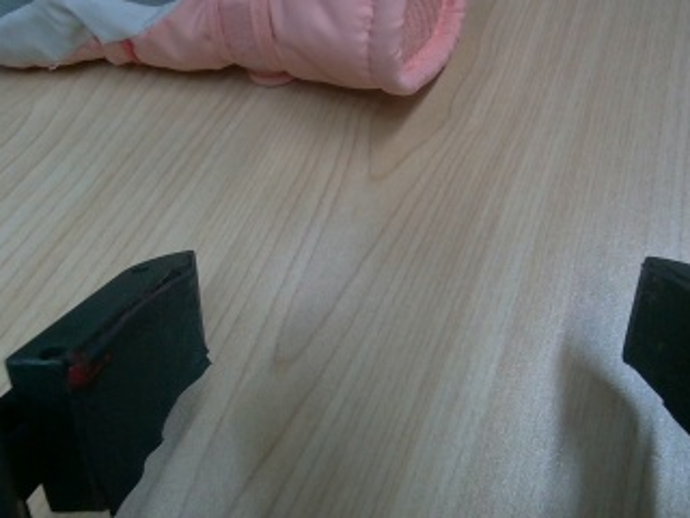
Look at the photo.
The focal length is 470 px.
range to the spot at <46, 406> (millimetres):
61
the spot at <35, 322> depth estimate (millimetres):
127
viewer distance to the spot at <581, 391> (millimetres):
98
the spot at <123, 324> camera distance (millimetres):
70
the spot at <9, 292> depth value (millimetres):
133
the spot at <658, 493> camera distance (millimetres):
86
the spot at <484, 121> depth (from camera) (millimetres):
141
